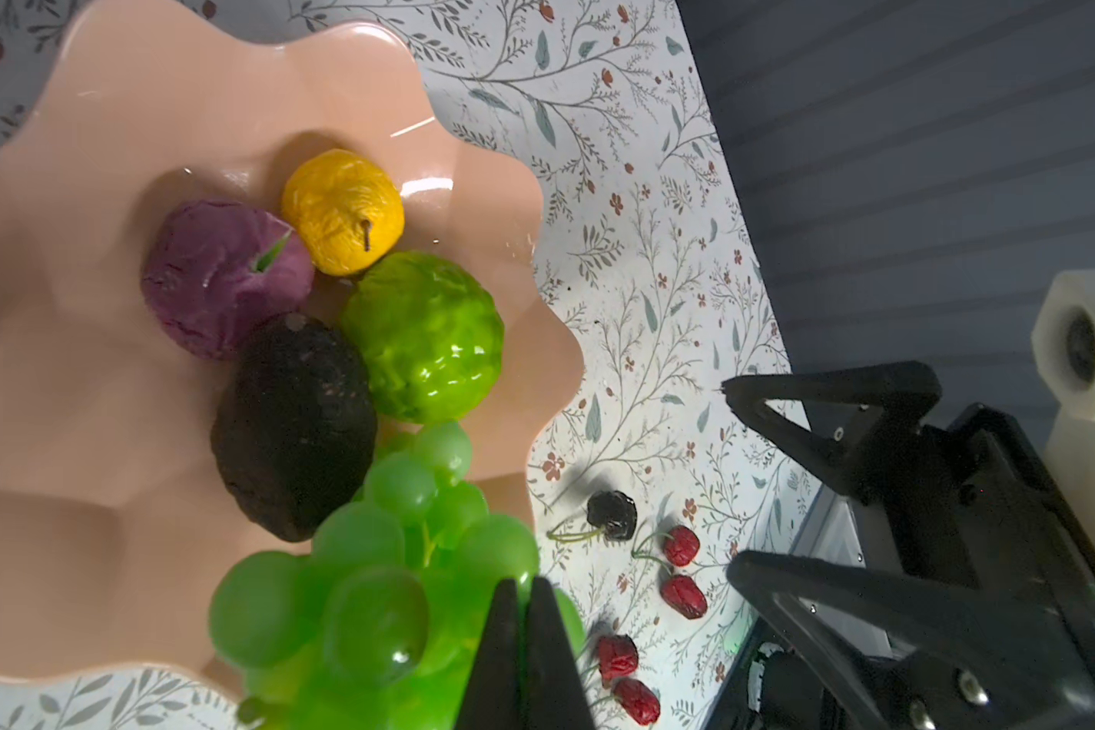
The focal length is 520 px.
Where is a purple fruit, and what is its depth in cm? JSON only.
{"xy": [230, 268], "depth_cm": 18.2}
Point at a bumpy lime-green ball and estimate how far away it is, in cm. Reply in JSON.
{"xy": [419, 320], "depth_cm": 21.1}
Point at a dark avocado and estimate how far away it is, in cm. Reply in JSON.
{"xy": [296, 413], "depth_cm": 17.5}
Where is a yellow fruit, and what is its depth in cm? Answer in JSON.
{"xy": [343, 201], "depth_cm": 21.3}
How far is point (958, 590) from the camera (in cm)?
14.4
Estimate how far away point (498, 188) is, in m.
0.275
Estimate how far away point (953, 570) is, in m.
0.184
